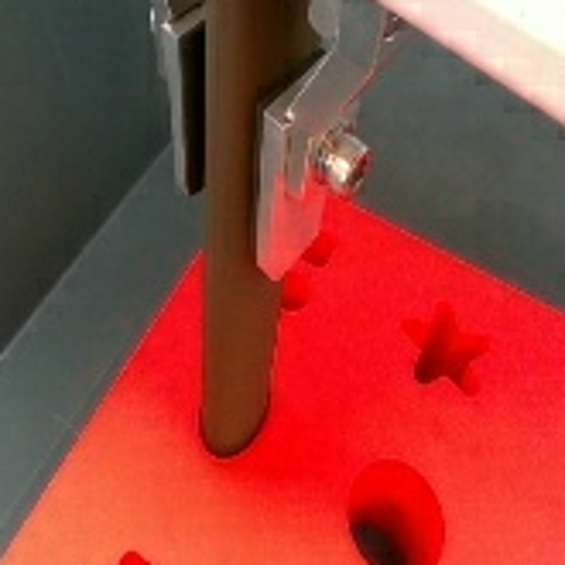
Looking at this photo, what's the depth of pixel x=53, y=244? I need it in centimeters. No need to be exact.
The depth is 30 cm.
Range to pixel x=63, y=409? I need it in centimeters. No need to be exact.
About 26 cm.
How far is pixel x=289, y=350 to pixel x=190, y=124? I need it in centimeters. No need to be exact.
Approximately 11 cm.
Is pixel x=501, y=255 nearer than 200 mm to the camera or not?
No.
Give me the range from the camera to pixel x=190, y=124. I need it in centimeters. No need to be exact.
I'd estimate 14 cm.
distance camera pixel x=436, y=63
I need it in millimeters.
Approximately 322 mm.
